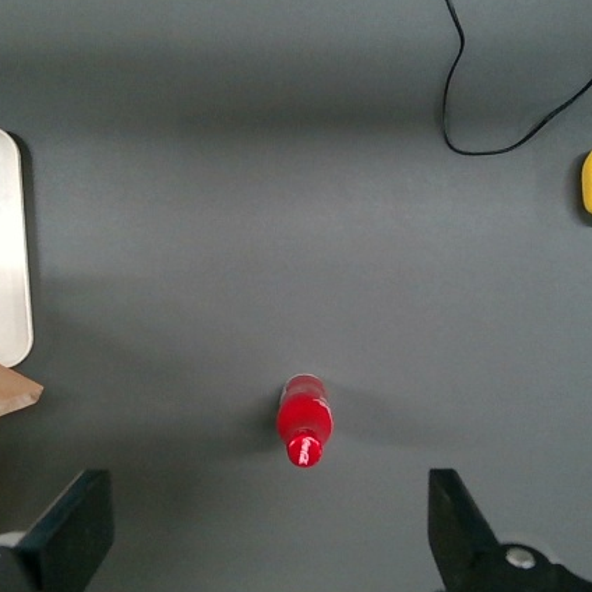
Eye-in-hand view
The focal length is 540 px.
Prompt: Operator check: the red bottle left or right of TCP?
Response: right

Prompt: Give the along-axis distance from the fingertip plane to the red bottle. Report lengths in meters.
Response: 0.295 metres

